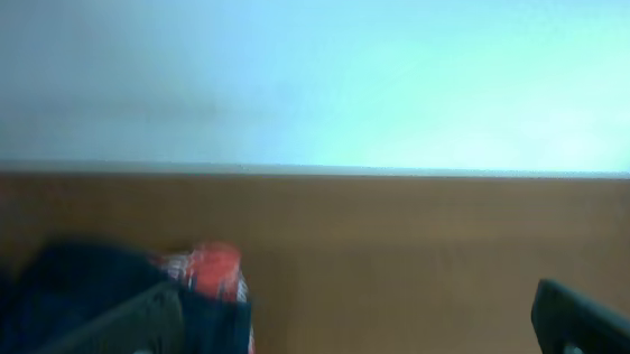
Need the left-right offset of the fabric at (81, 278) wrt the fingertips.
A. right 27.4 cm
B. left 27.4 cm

B.

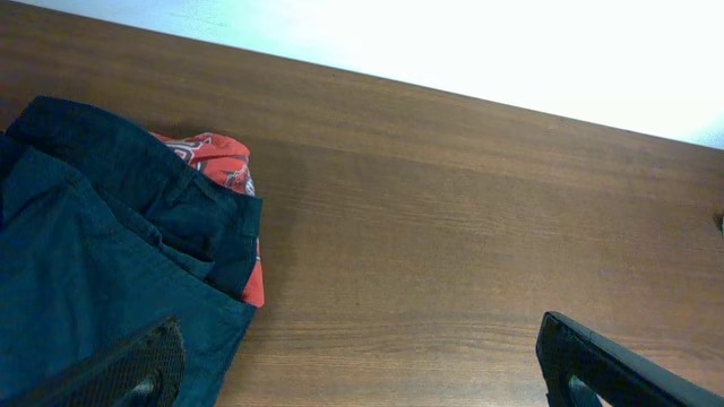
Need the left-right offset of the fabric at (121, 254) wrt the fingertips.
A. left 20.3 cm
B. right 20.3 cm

A.

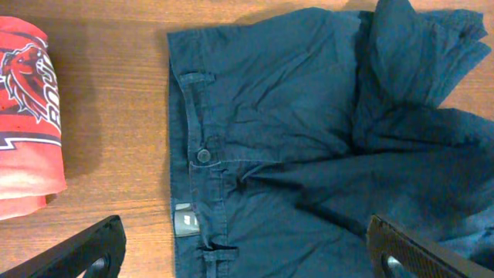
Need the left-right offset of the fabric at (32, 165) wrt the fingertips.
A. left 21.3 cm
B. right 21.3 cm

A.

